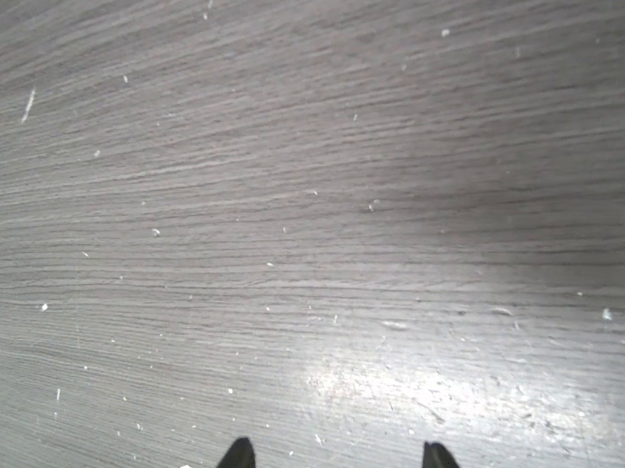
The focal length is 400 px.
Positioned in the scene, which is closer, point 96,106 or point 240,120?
point 240,120

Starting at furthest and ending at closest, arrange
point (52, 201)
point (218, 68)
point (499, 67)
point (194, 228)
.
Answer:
point (52, 201), point (194, 228), point (218, 68), point (499, 67)

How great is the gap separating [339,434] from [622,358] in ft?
0.365

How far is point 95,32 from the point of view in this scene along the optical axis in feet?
0.678

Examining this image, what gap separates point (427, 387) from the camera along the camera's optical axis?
15.1cm

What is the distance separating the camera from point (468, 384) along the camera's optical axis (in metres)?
0.143

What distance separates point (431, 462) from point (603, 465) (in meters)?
0.083

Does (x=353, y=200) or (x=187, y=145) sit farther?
(x=187, y=145)

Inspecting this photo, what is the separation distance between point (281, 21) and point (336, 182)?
62 millimetres

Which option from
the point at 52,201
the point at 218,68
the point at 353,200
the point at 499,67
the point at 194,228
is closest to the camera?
the point at 499,67

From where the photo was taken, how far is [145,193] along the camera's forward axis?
208 millimetres

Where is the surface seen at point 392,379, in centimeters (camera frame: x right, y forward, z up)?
(3.2, 15.8, -5.4)

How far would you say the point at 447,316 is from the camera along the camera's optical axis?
143 millimetres

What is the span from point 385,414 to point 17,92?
0.263m

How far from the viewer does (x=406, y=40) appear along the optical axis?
0.134 m

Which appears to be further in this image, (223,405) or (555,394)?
(223,405)

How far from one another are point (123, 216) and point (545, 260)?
7.81 inches

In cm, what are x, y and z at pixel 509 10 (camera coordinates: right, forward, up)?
(6.0, 11.8, 6.4)

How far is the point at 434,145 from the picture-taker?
13.5 centimetres

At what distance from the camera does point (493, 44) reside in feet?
0.399

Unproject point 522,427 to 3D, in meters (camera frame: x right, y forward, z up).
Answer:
(0.074, 0.136, -0.064)

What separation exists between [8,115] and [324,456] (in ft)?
0.846

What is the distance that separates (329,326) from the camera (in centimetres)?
16.8
